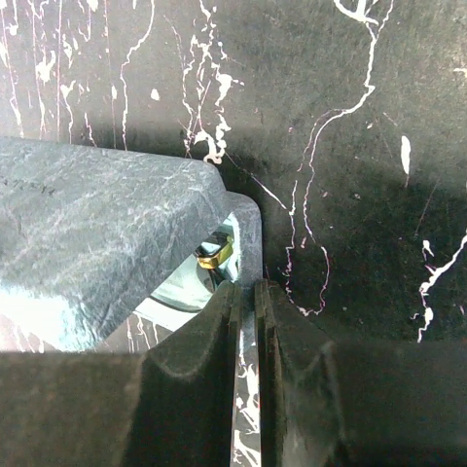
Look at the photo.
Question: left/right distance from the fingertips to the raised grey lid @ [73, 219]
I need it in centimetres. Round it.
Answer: 5 cm to the left to line up with the raised grey lid @ [73, 219].

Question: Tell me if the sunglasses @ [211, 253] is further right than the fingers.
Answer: nope

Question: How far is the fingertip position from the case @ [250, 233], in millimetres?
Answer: The case @ [250, 233] is 21 mm away.

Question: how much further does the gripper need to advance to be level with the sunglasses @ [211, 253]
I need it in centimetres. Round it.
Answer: Roughly 1 cm.

